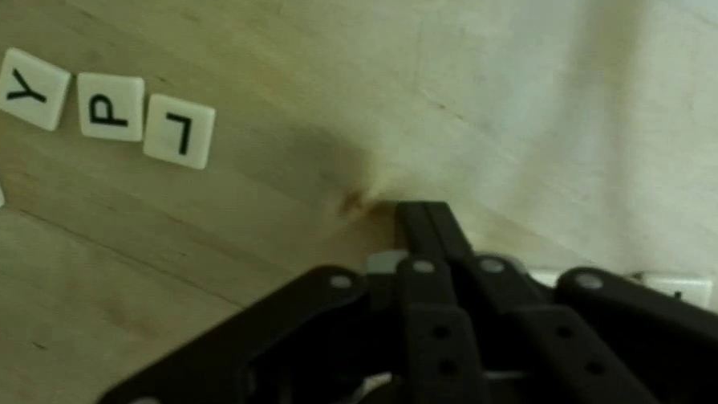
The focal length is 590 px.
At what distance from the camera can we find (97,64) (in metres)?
0.16

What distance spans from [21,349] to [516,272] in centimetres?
17.2

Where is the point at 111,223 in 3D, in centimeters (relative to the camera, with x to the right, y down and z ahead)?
(-7.9, 0.7, 18.2)

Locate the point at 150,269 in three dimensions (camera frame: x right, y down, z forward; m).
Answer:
(-0.068, 0.022, 0.187)

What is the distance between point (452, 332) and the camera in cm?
9.9

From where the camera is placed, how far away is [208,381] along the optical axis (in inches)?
3.58

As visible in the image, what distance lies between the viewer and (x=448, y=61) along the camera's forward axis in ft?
0.53

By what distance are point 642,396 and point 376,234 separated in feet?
0.34

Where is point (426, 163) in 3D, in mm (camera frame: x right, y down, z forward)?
(19, -11, 172)

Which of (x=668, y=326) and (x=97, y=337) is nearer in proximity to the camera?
(x=668, y=326)

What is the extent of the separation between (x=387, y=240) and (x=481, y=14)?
2.76 inches

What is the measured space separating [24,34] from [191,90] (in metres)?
0.05

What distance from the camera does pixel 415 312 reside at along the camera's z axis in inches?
4.11

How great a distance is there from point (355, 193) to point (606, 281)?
0.247ft

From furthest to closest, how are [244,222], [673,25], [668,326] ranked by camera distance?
1. [244,222]
2. [673,25]
3. [668,326]

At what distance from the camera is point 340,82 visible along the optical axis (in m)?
0.16

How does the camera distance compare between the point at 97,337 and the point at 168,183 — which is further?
the point at 97,337

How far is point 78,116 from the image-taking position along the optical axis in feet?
0.56

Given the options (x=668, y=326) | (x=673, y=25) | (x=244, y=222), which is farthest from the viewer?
(x=244, y=222)

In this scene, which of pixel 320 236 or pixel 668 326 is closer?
pixel 668 326

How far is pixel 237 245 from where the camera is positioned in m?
0.18

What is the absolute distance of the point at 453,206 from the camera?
0.18 metres
